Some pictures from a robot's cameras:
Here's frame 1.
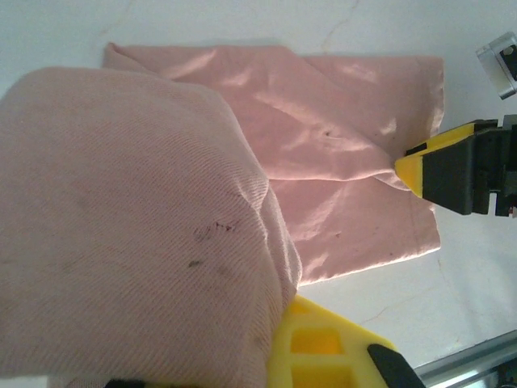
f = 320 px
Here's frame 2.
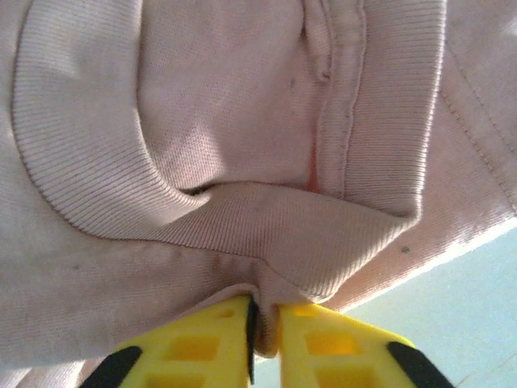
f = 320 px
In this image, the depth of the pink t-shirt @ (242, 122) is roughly 8.9 centimeters.
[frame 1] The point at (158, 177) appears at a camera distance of 6.9 centimeters.
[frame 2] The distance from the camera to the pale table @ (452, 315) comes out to 10.9 centimeters.
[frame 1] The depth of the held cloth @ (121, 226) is 6.3 centimeters.
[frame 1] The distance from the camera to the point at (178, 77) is 25.0 centimeters.
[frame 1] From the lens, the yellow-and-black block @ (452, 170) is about 23.9 centimeters away.
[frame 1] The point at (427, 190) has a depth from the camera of 25.8 centimeters.
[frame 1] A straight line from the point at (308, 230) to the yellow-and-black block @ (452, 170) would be 12.8 centimeters long.
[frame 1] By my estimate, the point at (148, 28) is 24.0 centimeters from the camera.
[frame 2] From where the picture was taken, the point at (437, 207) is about 9.7 centimeters away.
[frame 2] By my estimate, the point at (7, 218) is 8.2 centimeters from the camera.
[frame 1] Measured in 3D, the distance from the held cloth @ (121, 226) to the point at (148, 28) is 22.8 centimeters.
